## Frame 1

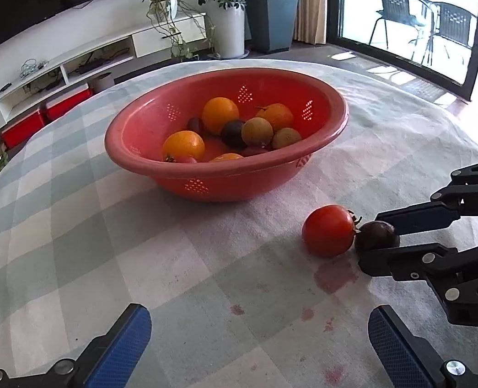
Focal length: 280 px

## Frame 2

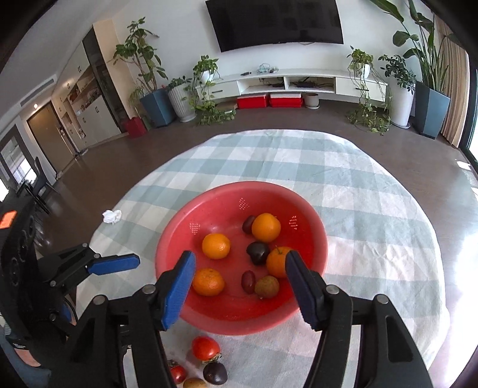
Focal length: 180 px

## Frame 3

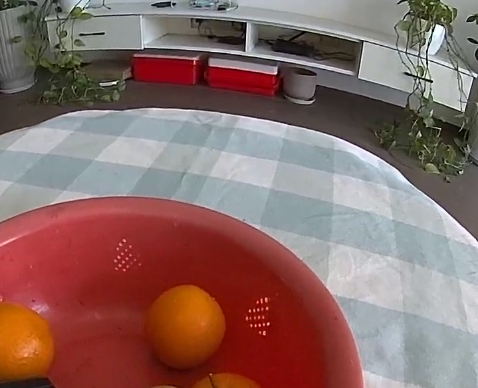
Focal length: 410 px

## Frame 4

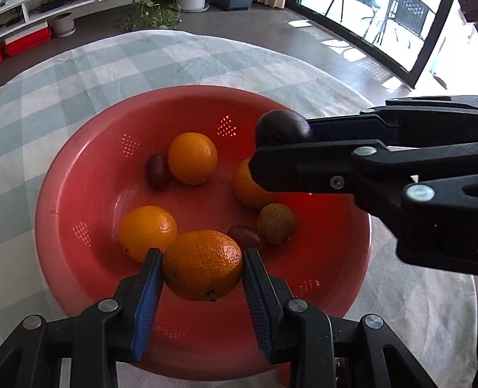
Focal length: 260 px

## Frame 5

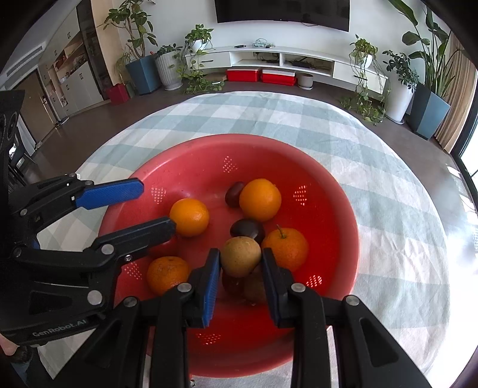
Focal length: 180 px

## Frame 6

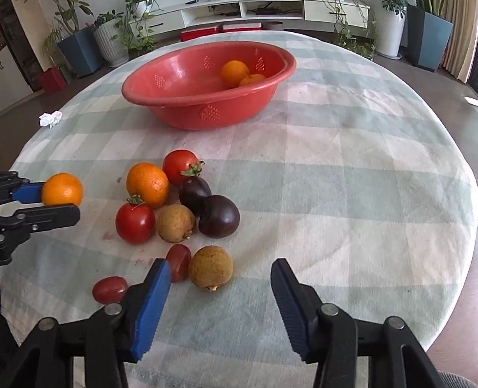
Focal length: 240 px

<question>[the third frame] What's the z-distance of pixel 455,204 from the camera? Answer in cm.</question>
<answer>around 143 cm</answer>
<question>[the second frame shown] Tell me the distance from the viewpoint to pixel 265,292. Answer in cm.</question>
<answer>around 19 cm</answer>
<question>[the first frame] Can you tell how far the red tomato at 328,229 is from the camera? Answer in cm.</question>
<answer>around 18 cm</answer>
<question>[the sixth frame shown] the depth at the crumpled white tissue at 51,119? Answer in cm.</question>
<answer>around 34 cm</answer>
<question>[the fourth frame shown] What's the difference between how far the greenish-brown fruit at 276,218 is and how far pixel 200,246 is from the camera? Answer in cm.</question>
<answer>around 9 cm</answer>
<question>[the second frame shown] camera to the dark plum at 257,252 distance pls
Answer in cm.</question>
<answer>around 22 cm</answer>
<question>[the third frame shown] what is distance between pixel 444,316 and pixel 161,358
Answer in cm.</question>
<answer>around 19 cm</answer>
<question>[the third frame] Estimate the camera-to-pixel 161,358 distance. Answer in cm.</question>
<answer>around 18 cm</answer>
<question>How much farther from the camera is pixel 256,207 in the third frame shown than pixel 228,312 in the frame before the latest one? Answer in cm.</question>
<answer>20 cm</answer>
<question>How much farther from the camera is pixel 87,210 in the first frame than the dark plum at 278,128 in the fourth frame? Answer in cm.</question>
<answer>13 cm</answer>
